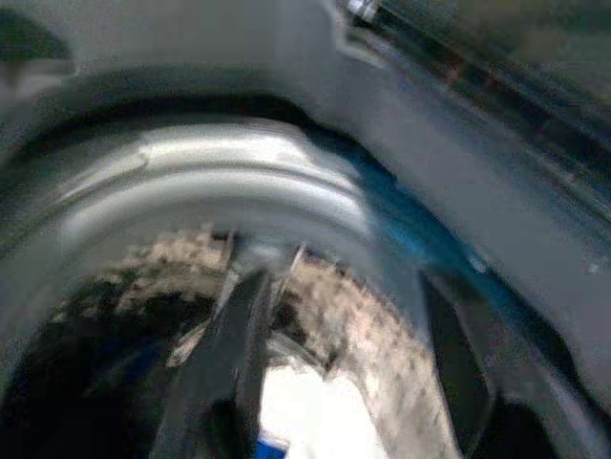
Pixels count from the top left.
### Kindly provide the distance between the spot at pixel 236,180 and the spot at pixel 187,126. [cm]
5.9 cm.

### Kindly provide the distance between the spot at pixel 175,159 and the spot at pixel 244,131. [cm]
6.2 cm.

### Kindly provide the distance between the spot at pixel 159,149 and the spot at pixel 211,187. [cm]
5.1 cm.

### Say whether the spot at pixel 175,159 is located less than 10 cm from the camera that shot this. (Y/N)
N.

